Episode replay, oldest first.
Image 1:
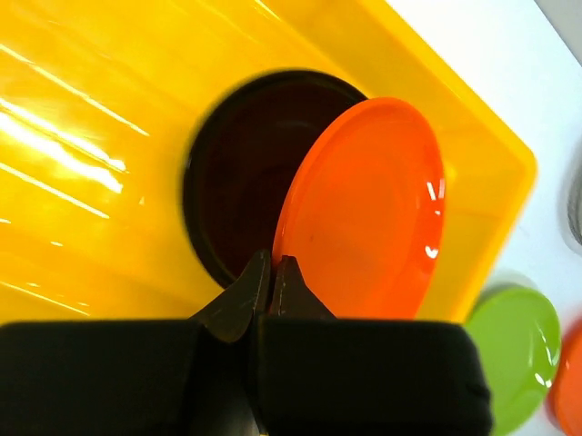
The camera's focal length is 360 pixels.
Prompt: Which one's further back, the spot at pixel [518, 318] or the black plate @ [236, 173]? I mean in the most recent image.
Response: The spot at pixel [518, 318].

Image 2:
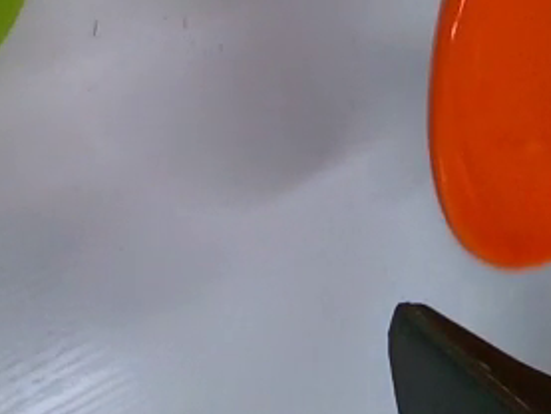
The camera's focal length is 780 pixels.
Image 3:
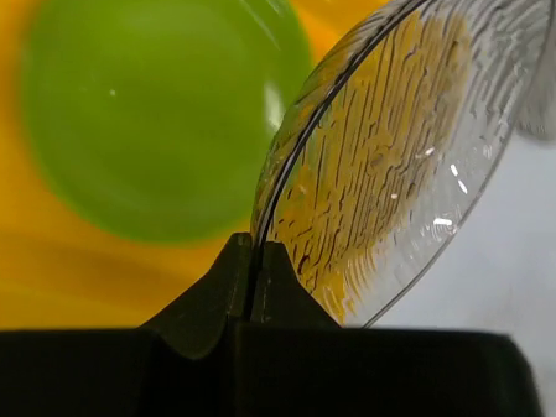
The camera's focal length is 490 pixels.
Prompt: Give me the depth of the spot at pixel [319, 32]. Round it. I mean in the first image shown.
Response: 9 inches.

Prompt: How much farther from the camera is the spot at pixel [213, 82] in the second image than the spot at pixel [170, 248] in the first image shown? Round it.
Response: 6 inches.

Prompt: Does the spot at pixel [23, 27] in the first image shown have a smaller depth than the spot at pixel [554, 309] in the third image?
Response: Yes.

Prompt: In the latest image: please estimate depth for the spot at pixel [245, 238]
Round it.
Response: 6 inches.

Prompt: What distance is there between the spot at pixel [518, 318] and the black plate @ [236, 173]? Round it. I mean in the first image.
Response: 12 inches.

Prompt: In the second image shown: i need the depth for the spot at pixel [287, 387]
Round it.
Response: 16 inches.

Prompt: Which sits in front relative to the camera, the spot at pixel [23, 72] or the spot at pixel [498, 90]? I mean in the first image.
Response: The spot at pixel [23, 72].

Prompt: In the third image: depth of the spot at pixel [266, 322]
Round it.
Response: 3 inches.

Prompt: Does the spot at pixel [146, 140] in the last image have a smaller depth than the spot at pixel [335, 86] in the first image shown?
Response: No.

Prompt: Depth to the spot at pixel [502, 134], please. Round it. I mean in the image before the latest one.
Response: 8 inches.

